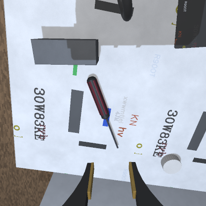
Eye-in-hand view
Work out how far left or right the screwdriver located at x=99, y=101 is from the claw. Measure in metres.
Left 0.017 m.
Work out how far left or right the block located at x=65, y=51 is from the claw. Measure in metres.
Left 0.059 m.
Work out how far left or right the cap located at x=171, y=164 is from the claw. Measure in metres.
Right 0.122 m.
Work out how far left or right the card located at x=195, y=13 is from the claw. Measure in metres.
Right 0.125 m.
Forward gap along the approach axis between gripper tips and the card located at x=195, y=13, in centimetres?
Around 19.5 cm.
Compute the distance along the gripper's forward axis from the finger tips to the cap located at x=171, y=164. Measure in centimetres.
Around 17.1 cm.
